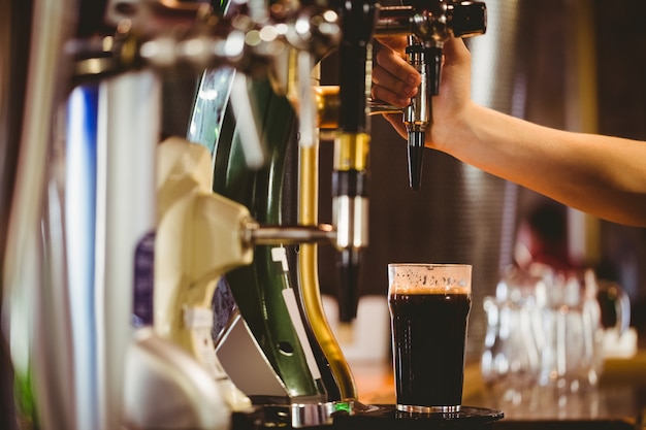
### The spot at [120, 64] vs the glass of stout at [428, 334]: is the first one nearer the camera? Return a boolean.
True

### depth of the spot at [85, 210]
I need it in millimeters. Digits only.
1172

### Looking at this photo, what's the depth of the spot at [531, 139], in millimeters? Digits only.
1907

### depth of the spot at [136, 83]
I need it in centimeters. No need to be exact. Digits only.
118

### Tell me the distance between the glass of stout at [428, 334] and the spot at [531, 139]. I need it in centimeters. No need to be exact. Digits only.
50

